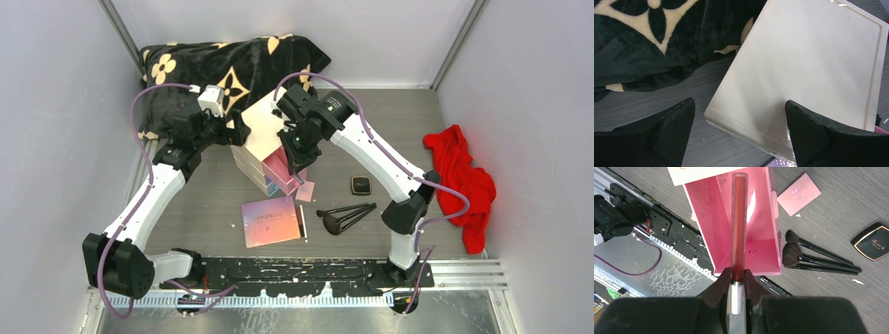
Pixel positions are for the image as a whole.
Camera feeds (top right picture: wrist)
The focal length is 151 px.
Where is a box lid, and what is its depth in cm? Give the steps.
Position in the image: (809, 62)
Endpoints: (742, 44), (876, 111)
Size in pixels = sqrt((876 - 742)^2 + (111 - 44)^2) = 150 px
Physical size ≈ 16.7 cm
Depth = focal length * physical size / size in pixels = 151 * 16.7 / 150 = 16.8 cm
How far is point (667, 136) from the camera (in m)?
0.094
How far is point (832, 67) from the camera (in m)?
0.175
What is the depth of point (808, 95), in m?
0.159
